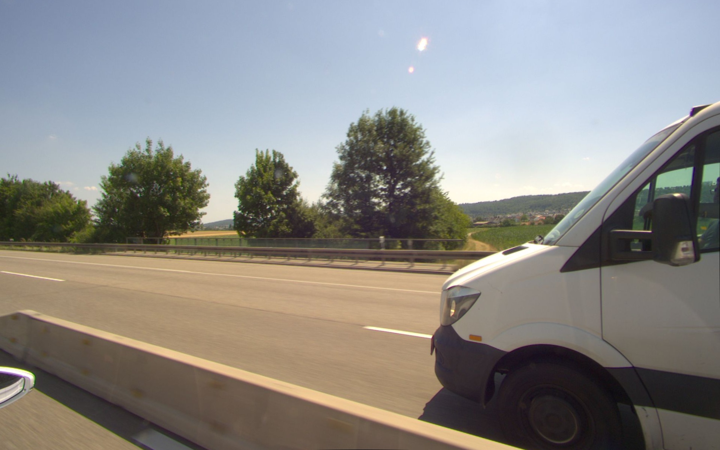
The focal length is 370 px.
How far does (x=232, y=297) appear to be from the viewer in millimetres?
8847

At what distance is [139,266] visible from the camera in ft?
56.6

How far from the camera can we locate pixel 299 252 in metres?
17.5

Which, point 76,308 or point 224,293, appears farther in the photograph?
point 224,293

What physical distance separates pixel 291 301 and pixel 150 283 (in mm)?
5793

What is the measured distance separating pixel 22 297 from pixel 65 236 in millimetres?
38921

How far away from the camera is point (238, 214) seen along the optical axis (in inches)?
1301

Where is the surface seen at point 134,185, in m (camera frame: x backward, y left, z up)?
(-30.45, 18.68, 3.65)

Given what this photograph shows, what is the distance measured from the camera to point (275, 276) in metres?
13.2

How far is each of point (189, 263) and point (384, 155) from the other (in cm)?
1456

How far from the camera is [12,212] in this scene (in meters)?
49.1

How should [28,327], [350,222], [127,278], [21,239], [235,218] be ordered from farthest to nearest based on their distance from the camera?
[21,239], [235,218], [350,222], [127,278], [28,327]

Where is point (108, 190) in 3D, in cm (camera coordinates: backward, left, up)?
(-3494, 2395, 375)

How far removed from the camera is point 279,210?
114 ft

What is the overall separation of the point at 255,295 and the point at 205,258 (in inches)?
504

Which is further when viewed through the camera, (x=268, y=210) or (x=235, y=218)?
(x=235, y=218)

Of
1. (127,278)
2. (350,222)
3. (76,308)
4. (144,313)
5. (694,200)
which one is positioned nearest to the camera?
(694,200)

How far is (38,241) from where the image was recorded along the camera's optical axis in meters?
40.9

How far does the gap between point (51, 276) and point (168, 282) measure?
5.32m

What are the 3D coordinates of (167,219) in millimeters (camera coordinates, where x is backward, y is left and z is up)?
(-31269, 16354, 985)

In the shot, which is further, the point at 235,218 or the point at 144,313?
the point at 235,218

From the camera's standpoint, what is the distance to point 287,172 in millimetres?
33712

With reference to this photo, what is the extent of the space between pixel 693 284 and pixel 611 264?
1.30 feet
